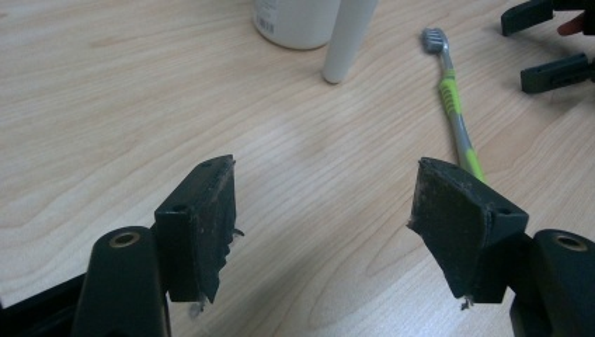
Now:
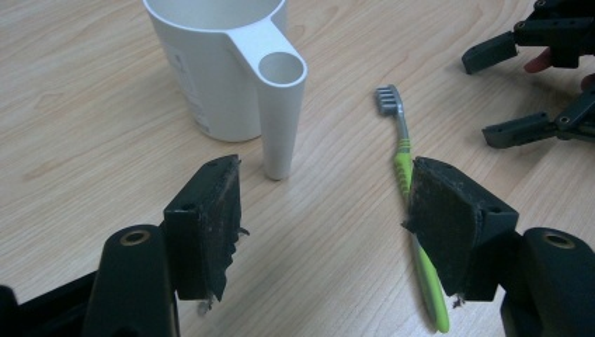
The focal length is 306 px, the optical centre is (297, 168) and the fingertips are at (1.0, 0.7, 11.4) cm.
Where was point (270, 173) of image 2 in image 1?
[327, 76]
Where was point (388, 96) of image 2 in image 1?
[434, 35]
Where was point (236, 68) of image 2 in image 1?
out of view
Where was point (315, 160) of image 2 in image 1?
[366, 76]
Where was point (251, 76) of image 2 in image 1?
out of view
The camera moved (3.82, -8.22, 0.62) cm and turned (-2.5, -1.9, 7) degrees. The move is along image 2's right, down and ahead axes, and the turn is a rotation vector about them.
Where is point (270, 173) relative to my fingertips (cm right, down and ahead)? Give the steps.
Same point in image 1: (327, 76)
Lens distortion: small
With the camera's turn undone = (327, 76) rotated by (2.5, 1.9, -7) degrees = (325, 57)
Disparity in y = 57 - 173 = -116 px
Pixels from centre = 57 - 168 = -111 px
Depth = (focal length × move down - pixels from centre × move ahead) / disparity = (306 × (-8.22) - (-111) × 0.62) / (-116) = (-2515.32 - (-68.82)) / (-116) = -2446.5 / (-116) = 21.1 cm
Right of the camera = (x - centre x) × depth / focal length = (270 - 297) × 21.1 / 306 = -1.9 cm
Down from the camera = (y - centre y) × depth / focal length = (173 - 168) × 21.1 / 306 = 0.3 cm
From the fingertips = (right, down, depth) - fingertips = (-1.9, 0.3, 21.1) - (1.0, 0.7, 11.4) = (-2.9, -0.4, 9.7) cm
Is that point where the fingertips would close? no
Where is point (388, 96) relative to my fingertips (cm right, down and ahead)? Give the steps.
Same point in image 1: (434, 35)
Lens distortion: small
With the camera's turn undone = (434, 35) rotated by (2.5, 1.9, -7) degrees = (431, 0)
Disparity in y = 0 - 96 = -96 px
Pixels from centre = 0 - 168 = -168 px
Depth = (focal length × move down - pixels from centre × move ahead) / disparity = (306 × (-8.22) - (-168) × 0.62) / (-96) = (-2515.32 - (-104.16)) / (-96) = -2411.16 / (-96) = 25.1 cm
Right of the camera = (x - centre x) × depth / focal length = (388 - 297) × 25.1 / 306 = 7.5 cm
Down from the camera = (y - centre y) × depth / focal length = (96 - 168) × 25.1 / 306 = -5.9 cm
From the fingertips = (right, down, depth) - fingertips = (7.5, -5.9, 25.1) - (1.0, 0.7, 11.4) = (6.5, -6.6, 13.7) cm
Is that point where the fingertips would close? no
